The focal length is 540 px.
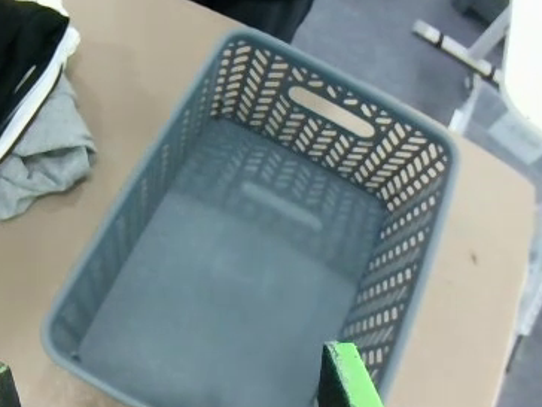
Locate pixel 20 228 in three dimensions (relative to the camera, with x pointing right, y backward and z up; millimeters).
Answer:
(-222, -446, -21)

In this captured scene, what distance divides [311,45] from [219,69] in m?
1.427

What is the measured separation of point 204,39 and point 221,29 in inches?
1.02

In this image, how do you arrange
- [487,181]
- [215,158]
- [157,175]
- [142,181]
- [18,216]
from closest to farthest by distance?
[142,181] < [157,175] < [18,216] < [215,158] < [487,181]

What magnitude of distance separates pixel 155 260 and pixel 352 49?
155.0 cm

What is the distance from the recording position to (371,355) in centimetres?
39.0

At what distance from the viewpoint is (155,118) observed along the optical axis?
0.526m

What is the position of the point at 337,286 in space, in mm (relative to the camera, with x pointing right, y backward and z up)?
(63, -499, -77)

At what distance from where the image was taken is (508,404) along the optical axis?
1.485m

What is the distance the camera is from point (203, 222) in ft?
1.607

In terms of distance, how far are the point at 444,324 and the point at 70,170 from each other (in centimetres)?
38.8

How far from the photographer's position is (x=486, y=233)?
1.902 ft

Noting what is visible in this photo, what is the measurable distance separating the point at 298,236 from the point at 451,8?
197.2 centimetres

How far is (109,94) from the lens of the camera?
0.523 metres

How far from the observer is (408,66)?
1.891 m

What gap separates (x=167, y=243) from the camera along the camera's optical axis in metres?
0.473

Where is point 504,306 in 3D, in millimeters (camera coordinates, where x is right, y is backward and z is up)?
(258, -550, -108)

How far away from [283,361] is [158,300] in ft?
0.397

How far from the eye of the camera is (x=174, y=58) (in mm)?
560

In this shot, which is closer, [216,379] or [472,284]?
[216,379]

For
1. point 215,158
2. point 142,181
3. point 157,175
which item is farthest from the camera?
point 215,158

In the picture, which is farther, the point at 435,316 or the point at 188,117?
the point at 435,316

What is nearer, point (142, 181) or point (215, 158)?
point (142, 181)
